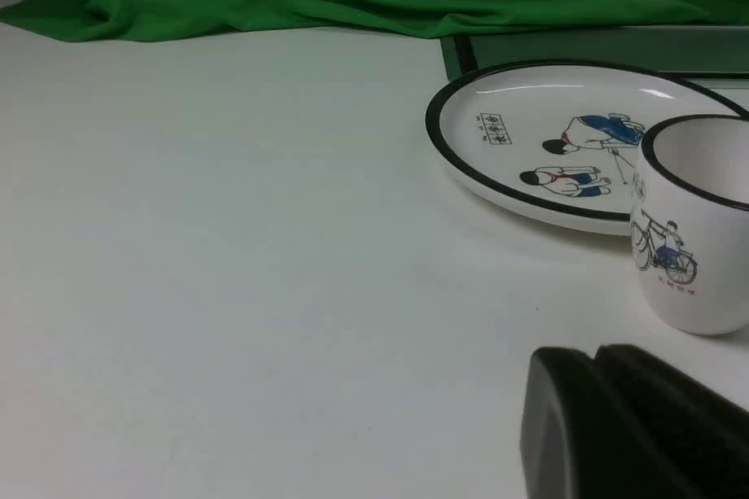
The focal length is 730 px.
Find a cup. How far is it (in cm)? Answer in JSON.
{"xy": [724, 219], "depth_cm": 26.5}
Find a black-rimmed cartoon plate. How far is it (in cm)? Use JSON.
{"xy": [536, 123], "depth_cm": 46.4}
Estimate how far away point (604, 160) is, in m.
0.426
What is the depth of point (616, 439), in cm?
9.1
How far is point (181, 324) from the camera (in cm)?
33.3
